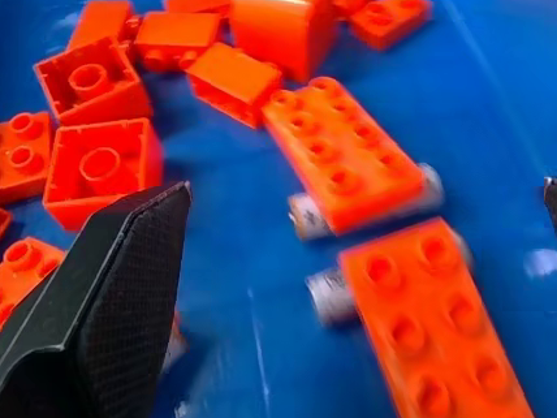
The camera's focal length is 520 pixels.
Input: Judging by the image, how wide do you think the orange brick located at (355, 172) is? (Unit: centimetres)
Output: About 3cm
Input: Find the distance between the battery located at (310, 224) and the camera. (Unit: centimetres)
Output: About 16cm
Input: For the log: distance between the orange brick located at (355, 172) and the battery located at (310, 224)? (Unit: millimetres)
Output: About 22mm
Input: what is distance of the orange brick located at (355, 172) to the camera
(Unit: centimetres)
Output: About 15cm
